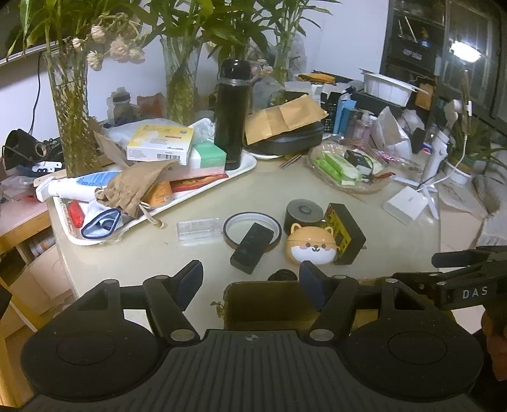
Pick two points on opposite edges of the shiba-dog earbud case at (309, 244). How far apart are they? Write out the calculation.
Actual size ≈ 7.0 cm
Opposite edges: (285, 242), (337, 248)
Size in the image = √((337 − 285)² + (248 − 242)²) = 52 px
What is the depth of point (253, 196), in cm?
44.9
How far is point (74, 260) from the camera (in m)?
0.267
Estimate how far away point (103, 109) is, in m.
0.736
